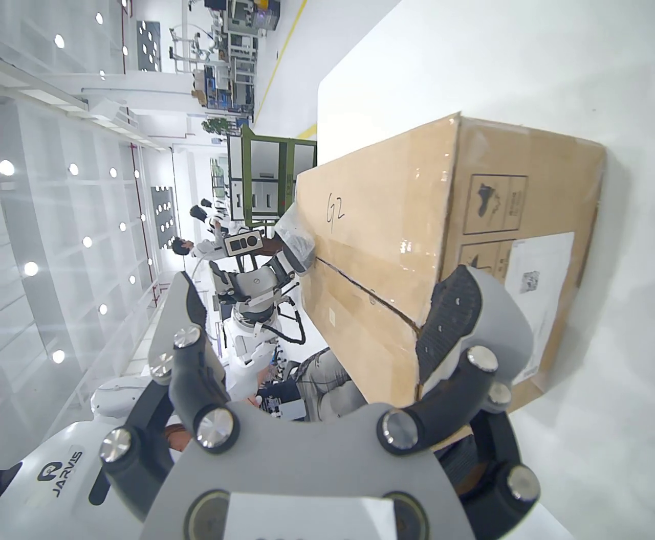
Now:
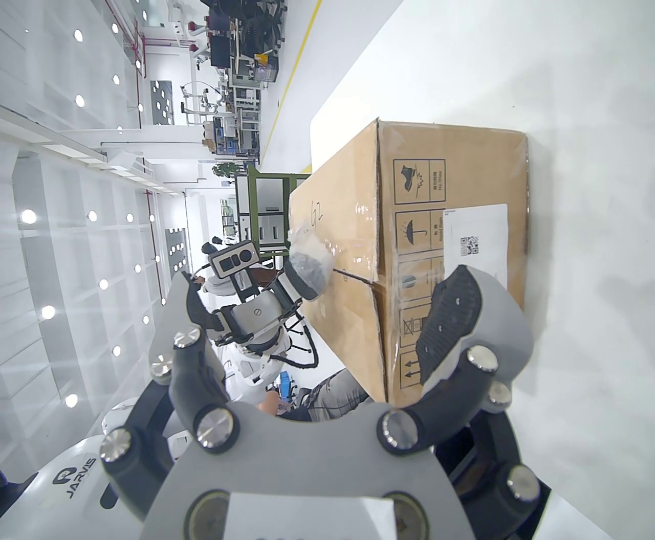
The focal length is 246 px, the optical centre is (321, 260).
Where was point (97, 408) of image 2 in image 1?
[85, 364]
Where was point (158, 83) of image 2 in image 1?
[145, 23]
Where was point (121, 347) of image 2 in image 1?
[107, 305]
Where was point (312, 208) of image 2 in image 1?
[330, 201]
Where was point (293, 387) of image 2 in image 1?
[280, 353]
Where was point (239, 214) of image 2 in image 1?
[231, 178]
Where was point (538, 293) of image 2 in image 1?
[581, 331]
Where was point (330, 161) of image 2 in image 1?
[364, 152]
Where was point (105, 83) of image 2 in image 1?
[87, 22]
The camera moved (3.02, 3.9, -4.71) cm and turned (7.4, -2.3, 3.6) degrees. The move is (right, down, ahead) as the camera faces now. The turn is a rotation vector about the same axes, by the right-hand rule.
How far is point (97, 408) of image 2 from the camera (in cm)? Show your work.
Same point in image 1: (85, 364)
Lens distortion: too large to triangulate
Depth ≈ 403.7 cm
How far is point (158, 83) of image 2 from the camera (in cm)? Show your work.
Same point in image 1: (145, 23)
Lens distortion: too large to triangulate
Depth ≈ 531.1 cm
